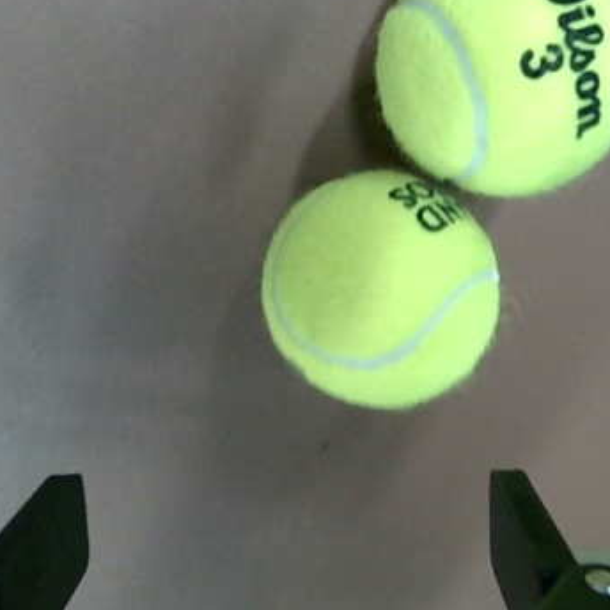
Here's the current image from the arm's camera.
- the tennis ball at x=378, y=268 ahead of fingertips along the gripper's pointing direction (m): 0.014
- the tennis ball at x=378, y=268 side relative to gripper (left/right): right
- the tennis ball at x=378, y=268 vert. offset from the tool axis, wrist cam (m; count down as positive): -0.050
